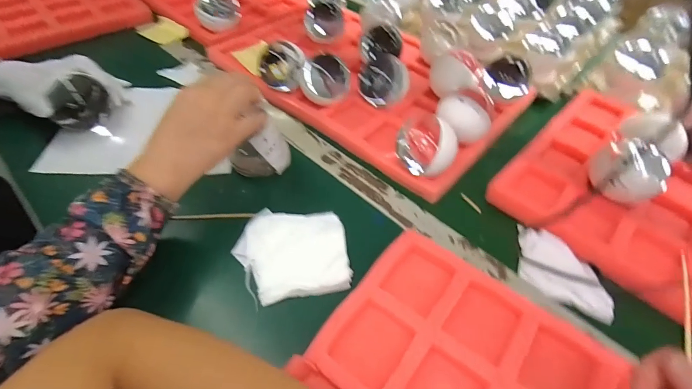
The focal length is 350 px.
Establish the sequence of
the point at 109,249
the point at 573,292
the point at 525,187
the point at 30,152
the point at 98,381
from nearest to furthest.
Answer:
the point at 98,381, the point at 109,249, the point at 573,292, the point at 525,187, the point at 30,152

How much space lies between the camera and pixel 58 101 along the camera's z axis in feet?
1.533

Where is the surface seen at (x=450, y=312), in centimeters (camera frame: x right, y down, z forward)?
(9.9, 11.2, 33.3)

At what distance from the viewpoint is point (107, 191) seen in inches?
12.14

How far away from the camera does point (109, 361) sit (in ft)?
0.814

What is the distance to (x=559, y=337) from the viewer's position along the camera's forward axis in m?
0.326

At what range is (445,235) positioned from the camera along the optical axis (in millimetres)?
419

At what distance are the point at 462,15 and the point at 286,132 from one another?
45.9 cm

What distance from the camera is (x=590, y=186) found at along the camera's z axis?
1.518ft

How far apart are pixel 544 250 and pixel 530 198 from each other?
6.6 centimetres

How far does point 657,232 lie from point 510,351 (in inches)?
10.16

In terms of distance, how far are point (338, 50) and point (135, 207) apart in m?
0.513

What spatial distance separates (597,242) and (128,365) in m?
0.469

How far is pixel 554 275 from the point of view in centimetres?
39.7

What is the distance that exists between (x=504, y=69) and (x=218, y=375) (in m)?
0.570

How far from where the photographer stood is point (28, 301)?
27.6 centimetres

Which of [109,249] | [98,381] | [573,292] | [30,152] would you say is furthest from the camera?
[30,152]

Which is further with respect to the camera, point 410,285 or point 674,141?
point 674,141

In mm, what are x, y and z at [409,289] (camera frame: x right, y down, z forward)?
(62, 92, 343)

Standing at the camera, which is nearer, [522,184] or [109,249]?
[109,249]

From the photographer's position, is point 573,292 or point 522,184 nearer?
point 573,292

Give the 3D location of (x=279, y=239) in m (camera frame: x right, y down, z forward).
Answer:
(-0.074, 0.050, 0.389)

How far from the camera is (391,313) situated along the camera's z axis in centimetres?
32.6
